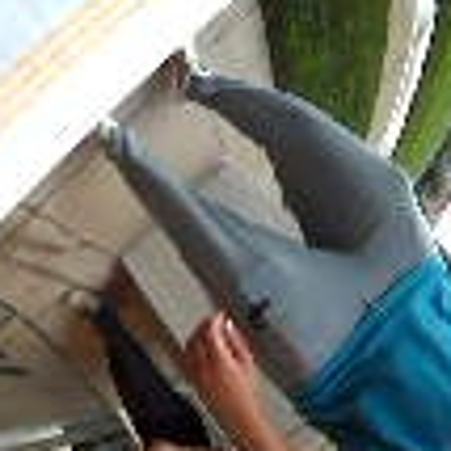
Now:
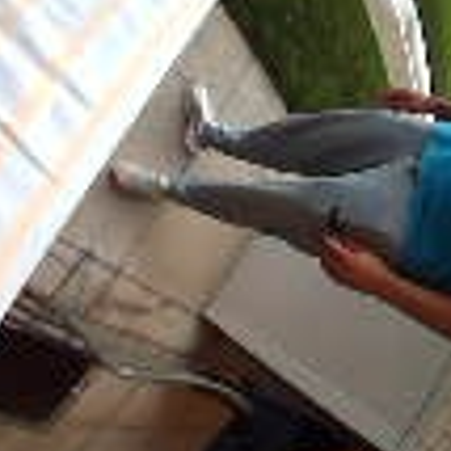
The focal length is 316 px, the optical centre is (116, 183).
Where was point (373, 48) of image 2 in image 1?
[380, 38]
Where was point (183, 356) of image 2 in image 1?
[90, 293]
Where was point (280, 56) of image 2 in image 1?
[286, 9]
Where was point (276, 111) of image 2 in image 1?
[258, 71]
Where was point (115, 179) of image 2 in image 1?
hidden
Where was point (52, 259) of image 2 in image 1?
out of view
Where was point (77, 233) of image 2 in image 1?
out of view
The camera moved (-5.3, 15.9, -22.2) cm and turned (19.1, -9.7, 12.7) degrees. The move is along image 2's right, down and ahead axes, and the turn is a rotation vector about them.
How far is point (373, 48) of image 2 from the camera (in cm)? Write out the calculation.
Same point in image 1: (380, 38)
Lens distortion: too large to triangulate
Depth by eye ≈ 201.9 cm
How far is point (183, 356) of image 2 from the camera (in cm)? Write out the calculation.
Same point in image 1: (90, 293)
Lens distortion: too large to triangulate
Depth by eye ≈ 168.9 cm
